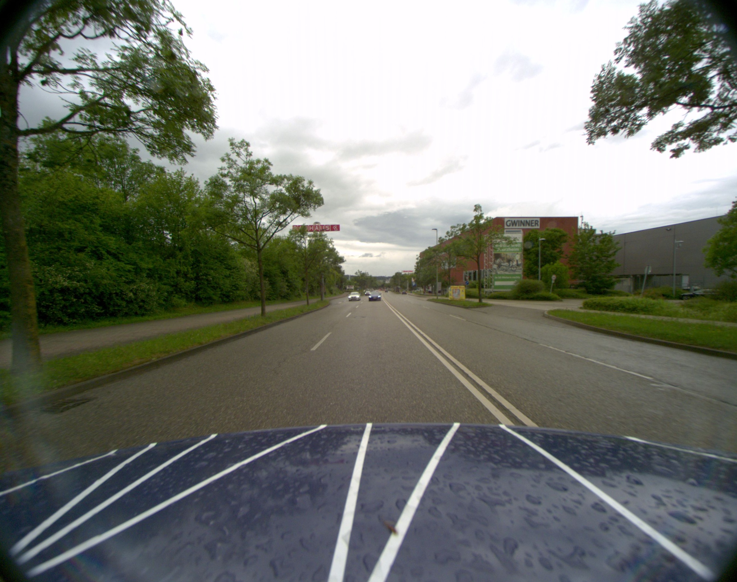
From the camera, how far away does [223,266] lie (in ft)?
74.0

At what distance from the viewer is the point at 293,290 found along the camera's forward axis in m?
37.9

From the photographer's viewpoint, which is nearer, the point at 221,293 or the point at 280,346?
the point at 280,346

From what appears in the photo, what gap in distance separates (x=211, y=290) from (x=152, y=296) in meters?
6.50

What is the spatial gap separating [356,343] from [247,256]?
28.6m

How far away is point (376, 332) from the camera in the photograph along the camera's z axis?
10.3 metres

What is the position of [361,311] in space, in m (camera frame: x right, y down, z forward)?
(-0.68, 1.40, 20.81)

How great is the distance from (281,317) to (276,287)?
1921cm

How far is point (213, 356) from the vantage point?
7392 mm

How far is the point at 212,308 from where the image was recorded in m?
20.6

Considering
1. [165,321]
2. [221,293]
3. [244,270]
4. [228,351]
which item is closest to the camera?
[228,351]

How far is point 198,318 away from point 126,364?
10.8 m

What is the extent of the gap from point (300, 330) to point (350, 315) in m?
6.45

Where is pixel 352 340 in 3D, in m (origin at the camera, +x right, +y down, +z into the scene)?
(-0.61, 1.59, 8.84)

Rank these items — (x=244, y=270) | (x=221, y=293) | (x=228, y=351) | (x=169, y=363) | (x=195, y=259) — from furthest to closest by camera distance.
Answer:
(x=244, y=270)
(x=221, y=293)
(x=195, y=259)
(x=228, y=351)
(x=169, y=363)

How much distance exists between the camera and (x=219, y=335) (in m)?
9.28

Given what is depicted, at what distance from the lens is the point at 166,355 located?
659cm

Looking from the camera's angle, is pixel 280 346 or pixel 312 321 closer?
pixel 280 346

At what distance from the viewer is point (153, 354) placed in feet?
21.5

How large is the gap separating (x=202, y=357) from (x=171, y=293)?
1469 centimetres

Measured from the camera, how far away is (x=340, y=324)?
13.0 meters

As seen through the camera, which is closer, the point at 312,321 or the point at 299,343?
the point at 299,343

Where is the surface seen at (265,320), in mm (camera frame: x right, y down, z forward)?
(-5370, 1367, 13288)
